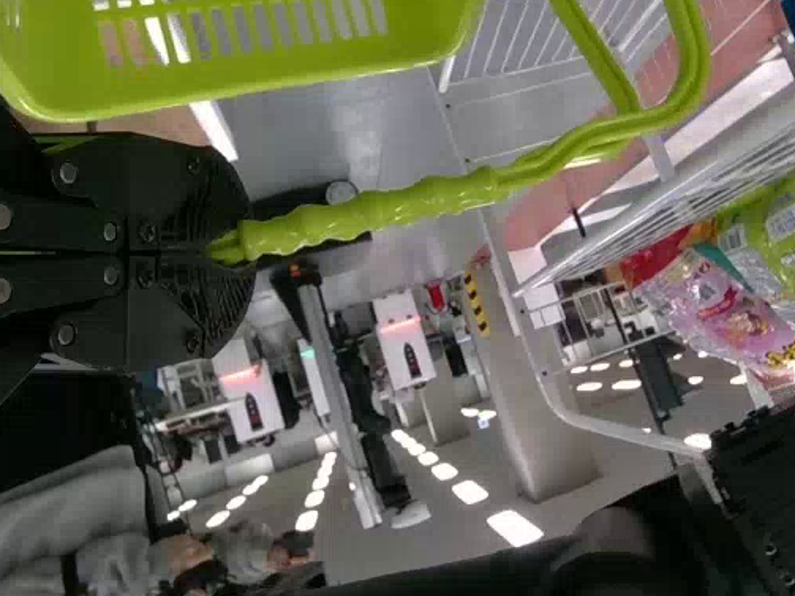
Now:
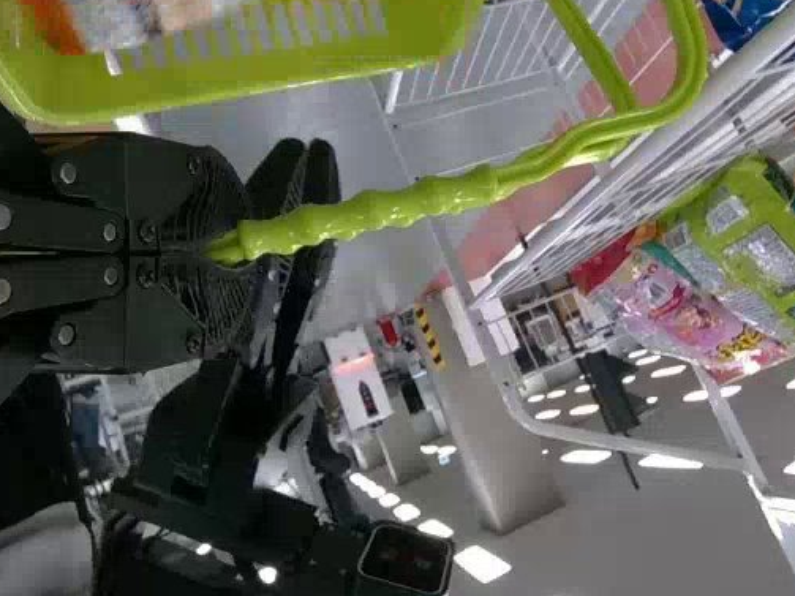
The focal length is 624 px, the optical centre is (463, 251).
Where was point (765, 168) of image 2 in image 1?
out of view
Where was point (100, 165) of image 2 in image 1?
on the gripper
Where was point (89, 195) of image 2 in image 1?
on the gripper
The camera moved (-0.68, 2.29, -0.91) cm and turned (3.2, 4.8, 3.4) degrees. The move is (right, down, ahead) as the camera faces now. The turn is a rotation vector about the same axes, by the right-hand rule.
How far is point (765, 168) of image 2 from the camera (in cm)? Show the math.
In image 1: out of view, so can't triangulate
Depth by eye ≈ 54.1 cm
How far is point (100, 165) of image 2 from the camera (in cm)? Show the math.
In image 1: it moves with the camera, so can't triangulate
Depth by eye ≈ 13.4 cm
